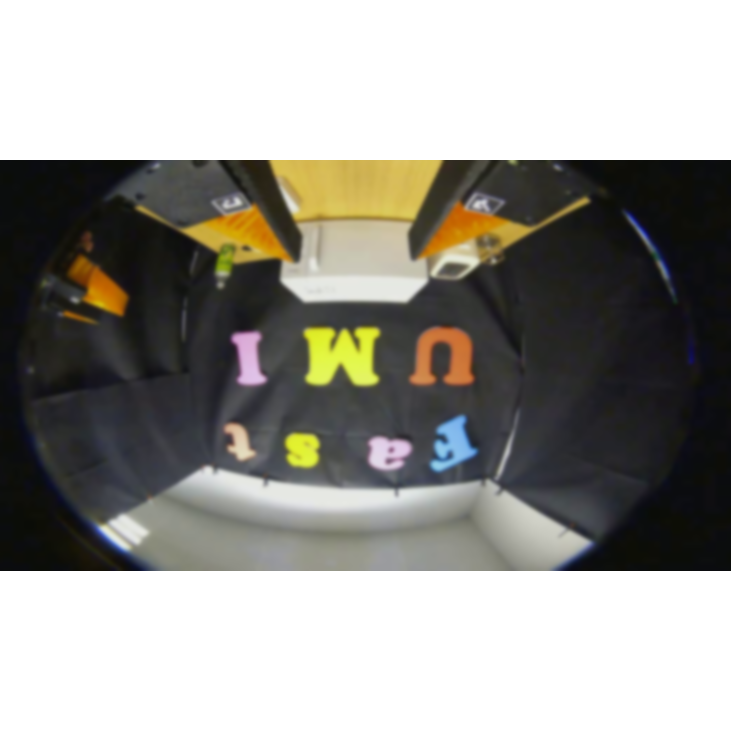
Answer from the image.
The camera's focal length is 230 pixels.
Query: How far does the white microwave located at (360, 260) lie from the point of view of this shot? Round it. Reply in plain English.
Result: Depth: 50 cm.
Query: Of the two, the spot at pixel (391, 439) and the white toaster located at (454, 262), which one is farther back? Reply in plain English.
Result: It's the spot at pixel (391, 439).
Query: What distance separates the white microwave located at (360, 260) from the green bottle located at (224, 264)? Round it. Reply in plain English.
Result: About 47 cm apart.
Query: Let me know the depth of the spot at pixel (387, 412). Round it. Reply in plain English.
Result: Depth: 101 cm.
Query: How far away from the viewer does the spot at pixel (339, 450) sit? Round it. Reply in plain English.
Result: About 104 cm.
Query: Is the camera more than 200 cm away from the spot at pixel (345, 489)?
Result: No
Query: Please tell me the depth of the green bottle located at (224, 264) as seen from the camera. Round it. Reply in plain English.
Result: That's 56 cm.
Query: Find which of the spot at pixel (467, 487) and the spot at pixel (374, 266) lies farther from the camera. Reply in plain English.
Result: It would be the spot at pixel (467, 487).
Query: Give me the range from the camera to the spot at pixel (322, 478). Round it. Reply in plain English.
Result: Approximately 106 cm.
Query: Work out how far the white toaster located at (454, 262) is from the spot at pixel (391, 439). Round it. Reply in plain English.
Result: About 90 cm apart.
